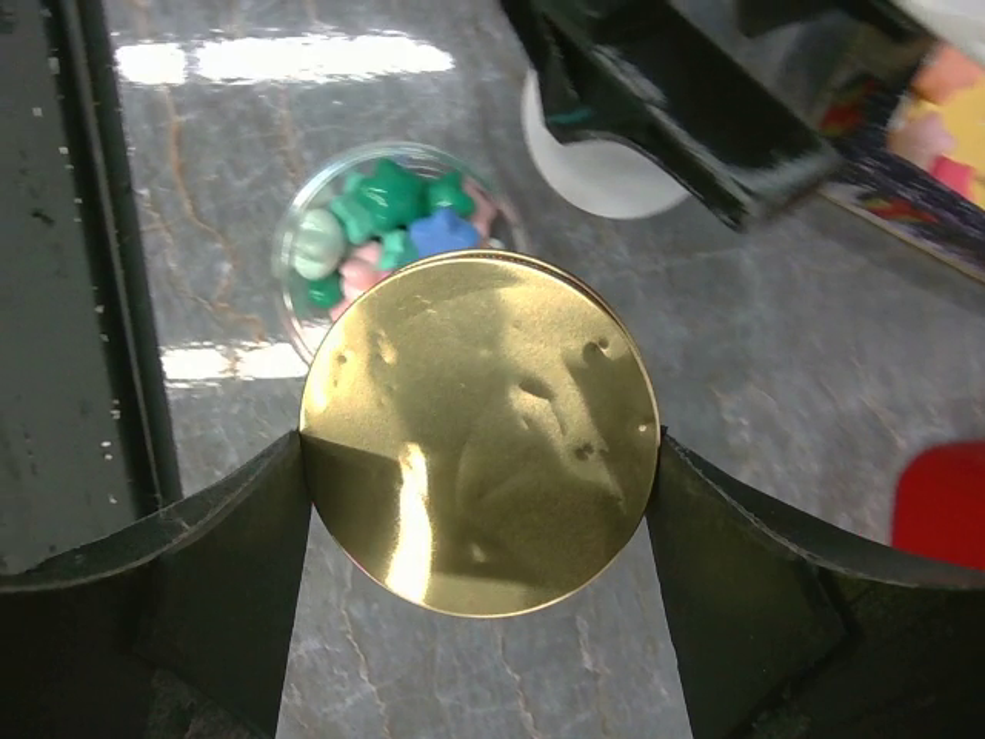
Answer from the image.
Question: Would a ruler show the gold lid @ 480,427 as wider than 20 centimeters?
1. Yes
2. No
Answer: 2.

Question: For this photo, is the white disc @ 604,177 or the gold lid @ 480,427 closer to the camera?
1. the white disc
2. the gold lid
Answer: 2.

